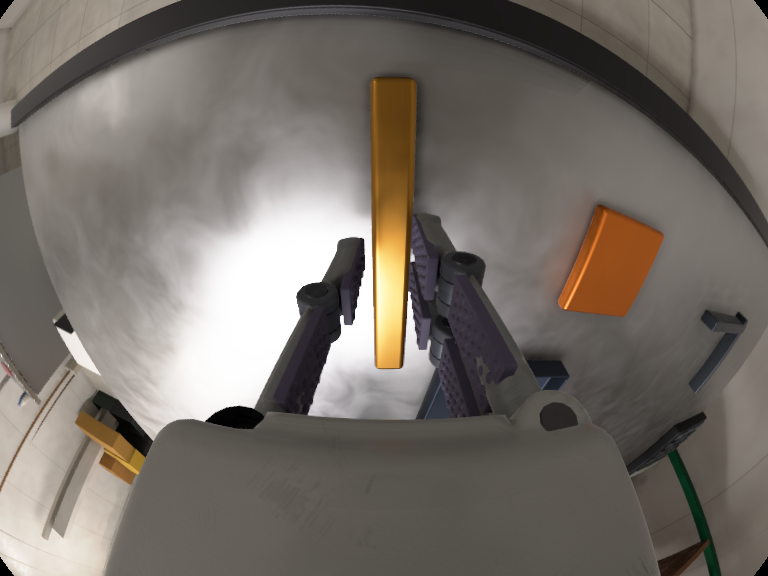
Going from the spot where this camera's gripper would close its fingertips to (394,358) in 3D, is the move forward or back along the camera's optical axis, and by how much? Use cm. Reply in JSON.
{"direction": "forward", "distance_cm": 6.8}

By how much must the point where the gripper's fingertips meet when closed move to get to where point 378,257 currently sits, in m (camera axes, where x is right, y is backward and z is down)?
(-0.005, -0.025, -0.009)

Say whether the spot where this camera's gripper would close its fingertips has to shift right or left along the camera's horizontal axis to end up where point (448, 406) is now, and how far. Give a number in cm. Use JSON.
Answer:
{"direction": "right", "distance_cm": 2.0}

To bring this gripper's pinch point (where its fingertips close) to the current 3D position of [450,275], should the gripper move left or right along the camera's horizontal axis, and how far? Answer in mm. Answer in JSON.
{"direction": "right", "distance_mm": 19}

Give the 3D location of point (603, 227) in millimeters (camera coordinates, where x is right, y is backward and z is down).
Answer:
(148, -147, -41)

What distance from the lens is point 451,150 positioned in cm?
14.1

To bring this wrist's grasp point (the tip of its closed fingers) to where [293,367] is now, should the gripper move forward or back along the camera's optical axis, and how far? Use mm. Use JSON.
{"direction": "back", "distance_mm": 62}

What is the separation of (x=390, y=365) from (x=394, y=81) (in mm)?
180

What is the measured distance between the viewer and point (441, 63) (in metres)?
0.115

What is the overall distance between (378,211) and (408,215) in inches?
0.62

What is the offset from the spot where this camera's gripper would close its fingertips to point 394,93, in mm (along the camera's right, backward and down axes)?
(3, 22, -81)

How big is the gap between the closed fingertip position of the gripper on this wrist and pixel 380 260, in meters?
0.027

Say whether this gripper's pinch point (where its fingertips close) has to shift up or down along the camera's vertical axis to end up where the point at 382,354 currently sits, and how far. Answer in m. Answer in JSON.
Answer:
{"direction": "down", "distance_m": 0.055}

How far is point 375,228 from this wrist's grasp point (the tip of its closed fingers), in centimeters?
2.9

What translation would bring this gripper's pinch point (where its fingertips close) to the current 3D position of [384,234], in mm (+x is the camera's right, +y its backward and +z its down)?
(-1, -17, -20)

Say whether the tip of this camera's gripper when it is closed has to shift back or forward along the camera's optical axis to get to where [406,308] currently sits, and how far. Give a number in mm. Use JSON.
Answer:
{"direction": "forward", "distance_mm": 46}

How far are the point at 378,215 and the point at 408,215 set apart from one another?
0.015 meters

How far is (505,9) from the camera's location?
85 millimetres

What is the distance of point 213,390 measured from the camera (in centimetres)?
26.8

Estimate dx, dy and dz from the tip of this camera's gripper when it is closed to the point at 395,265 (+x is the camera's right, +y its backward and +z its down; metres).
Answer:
(0.005, -0.028, -0.004)
